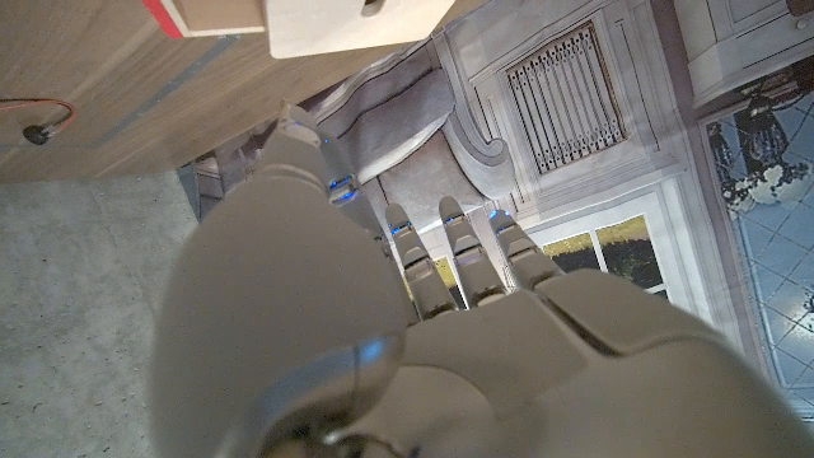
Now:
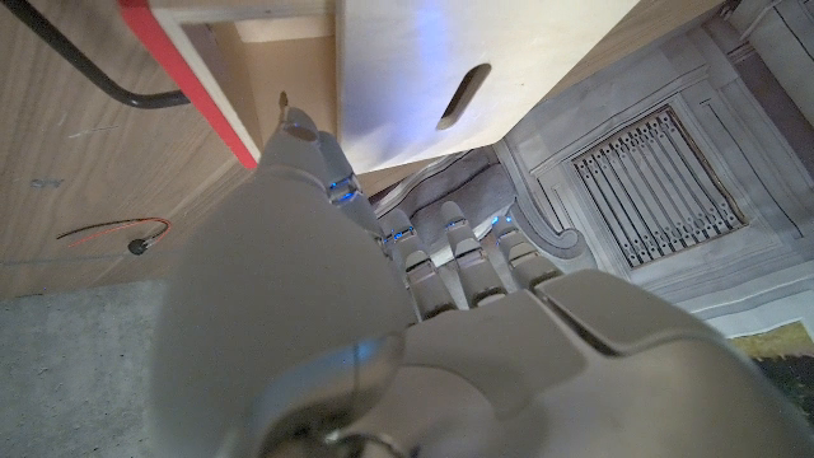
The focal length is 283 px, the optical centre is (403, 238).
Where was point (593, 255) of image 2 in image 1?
[513, 162]
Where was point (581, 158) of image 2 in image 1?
[514, 69]
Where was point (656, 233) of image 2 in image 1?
[563, 144]
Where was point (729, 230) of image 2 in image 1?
[613, 143]
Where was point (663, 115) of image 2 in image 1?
[585, 31]
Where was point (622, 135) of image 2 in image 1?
[550, 48]
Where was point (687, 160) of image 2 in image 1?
[596, 78]
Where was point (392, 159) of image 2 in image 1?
[320, 42]
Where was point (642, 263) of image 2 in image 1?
[548, 170]
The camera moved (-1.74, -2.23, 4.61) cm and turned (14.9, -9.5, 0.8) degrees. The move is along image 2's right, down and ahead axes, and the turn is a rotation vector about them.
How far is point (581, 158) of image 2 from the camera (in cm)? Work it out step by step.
In image 1: (514, 69)
Lens distortion: small, but non-square pixels can throw off triangulation
Depth ~ 46.5 cm
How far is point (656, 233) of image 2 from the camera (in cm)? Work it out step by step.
In image 1: (563, 144)
Lens distortion: small
Without the rotation = (563, 144) rotated by (-14.9, 9.5, -0.8) degrees = (620, 212)
Shift in x = 620 - 656 = -36 px
Pixels from centre = 620 - 403 = 217 px
Depth = (focal length * move right - pixels from centre * move ahead) / shift = (283 * (-1.74) - 217 * 4.61) / (-36) = (-492.42 - 1000.37) / (-36) = -1492.79 / (-36) = 41.5 cm
